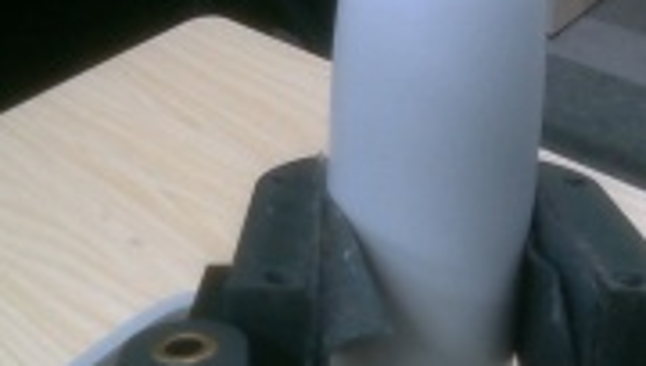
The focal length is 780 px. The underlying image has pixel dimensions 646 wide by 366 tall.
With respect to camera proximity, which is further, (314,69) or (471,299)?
(314,69)

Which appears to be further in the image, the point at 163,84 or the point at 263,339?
the point at 163,84

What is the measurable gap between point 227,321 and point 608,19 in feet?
5.763

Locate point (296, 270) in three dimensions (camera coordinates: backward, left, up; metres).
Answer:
(-0.076, 0.003, -0.009)

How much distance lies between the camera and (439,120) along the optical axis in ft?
0.273

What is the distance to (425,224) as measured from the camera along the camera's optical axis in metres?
0.087

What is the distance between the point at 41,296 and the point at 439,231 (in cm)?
36.3

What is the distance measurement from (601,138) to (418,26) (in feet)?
4.557

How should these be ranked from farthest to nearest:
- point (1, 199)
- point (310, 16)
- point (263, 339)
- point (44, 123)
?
point (310, 16)
point (44, 123)
point (1, 199)
point (263, 339)

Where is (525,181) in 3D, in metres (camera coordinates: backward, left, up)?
(-0.089, -0.023, 0.000)

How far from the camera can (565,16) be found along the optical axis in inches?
64.29

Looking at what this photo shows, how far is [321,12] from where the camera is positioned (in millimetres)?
1407

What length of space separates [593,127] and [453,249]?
1.406 meters

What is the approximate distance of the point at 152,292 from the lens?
0.404m

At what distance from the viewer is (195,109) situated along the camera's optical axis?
52.8cm

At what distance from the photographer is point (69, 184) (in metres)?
0.477

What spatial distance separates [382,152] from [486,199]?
1.3cm

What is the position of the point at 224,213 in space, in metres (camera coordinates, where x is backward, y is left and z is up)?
(-0.446, 0.055, -0.017)

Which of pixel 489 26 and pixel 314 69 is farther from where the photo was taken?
pixel 314 69

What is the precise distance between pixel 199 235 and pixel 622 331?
37.4cm

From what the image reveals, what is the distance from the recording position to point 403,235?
88 mm

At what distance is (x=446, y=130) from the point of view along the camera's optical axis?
0.274ft

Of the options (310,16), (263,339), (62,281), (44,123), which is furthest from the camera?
(310,16)
